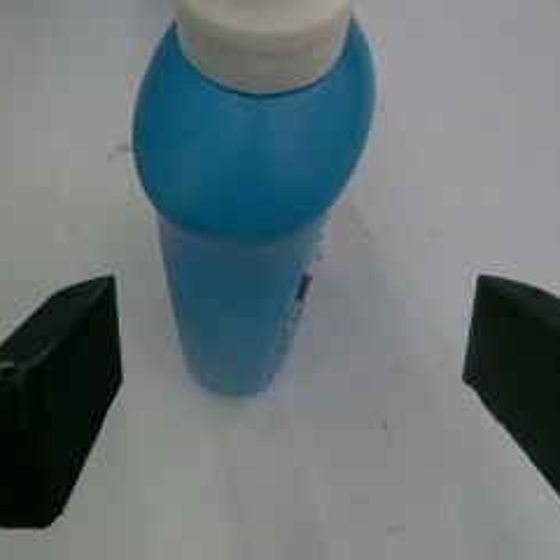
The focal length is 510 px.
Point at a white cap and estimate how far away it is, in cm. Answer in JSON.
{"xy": [262, 45], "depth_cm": 8.5}
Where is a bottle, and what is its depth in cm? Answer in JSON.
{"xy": [255, 106], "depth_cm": 9.6}
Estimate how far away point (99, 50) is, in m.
0.334
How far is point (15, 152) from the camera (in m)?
0.298
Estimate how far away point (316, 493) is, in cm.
22.8
